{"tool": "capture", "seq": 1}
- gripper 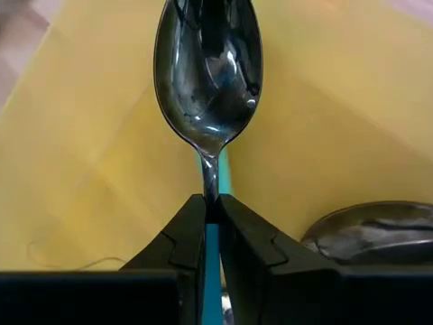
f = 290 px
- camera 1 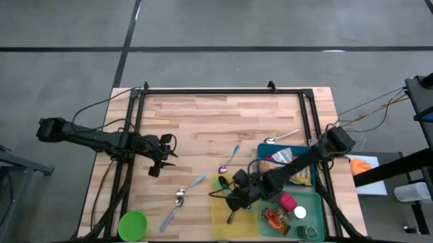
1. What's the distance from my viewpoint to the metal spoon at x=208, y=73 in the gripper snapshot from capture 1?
10.1 cm
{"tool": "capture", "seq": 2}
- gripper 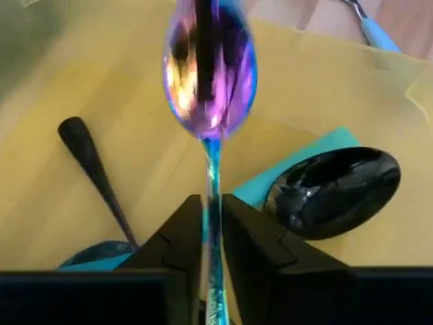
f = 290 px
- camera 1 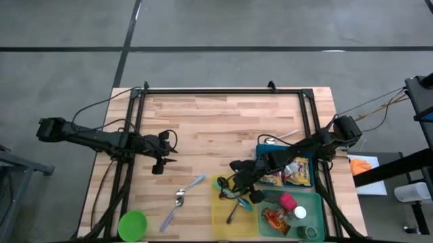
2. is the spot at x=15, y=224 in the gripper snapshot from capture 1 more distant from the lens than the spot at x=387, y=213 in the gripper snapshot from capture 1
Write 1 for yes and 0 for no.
1
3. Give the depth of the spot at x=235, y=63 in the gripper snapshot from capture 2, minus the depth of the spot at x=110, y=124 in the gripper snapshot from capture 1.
-8.7 cm
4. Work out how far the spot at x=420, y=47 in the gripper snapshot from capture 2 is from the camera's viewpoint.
22.2 cm
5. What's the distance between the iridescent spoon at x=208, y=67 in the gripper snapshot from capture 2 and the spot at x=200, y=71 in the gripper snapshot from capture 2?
0.3 cm
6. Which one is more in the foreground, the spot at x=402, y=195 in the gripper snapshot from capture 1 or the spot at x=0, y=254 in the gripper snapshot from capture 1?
The spot at x=402, y=195 in the gripper snapshot from capture 1
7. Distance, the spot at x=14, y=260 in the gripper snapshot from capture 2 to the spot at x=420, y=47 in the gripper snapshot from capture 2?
30.8 cm
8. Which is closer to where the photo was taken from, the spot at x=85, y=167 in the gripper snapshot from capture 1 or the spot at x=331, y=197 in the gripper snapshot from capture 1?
The spot at x=331, y=197 in the gripper snapshot from capture 1
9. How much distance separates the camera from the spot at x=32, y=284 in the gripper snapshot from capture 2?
3.4 cm
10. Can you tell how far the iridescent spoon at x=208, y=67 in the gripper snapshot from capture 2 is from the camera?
9.1 cm
